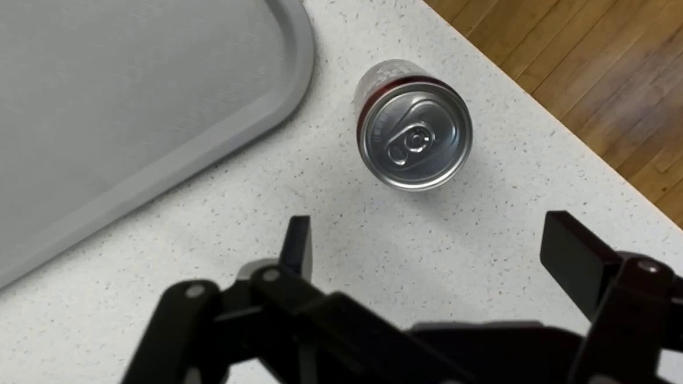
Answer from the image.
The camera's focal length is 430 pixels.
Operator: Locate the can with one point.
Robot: 416,137
